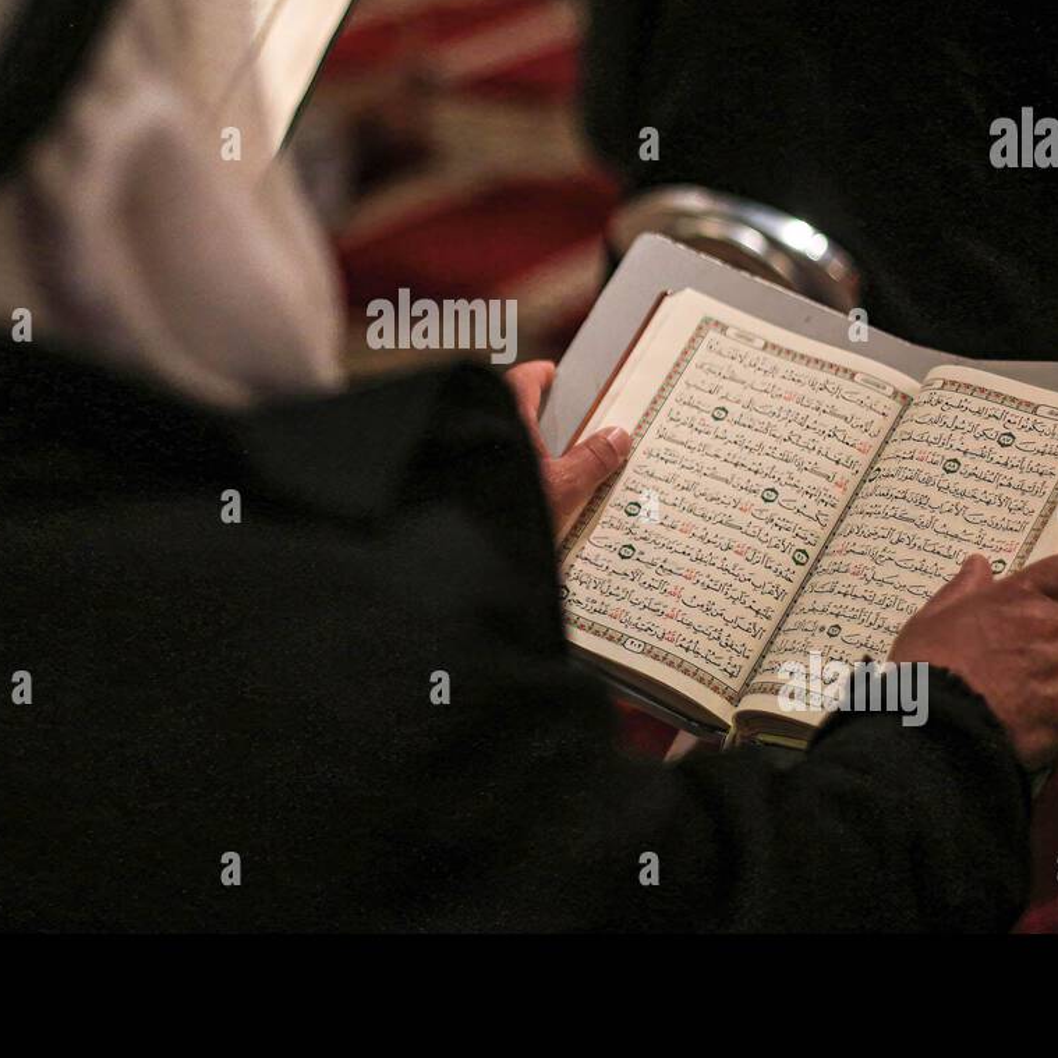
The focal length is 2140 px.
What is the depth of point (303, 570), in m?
0.741
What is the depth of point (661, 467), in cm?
96.2
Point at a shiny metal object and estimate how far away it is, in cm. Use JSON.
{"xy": [743, 241], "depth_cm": 123.7}
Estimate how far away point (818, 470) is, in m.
0.956
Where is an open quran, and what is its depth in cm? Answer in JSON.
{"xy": [821, 508], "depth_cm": 94.9}
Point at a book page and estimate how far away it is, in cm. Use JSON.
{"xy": [969, 508], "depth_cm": 91.3}
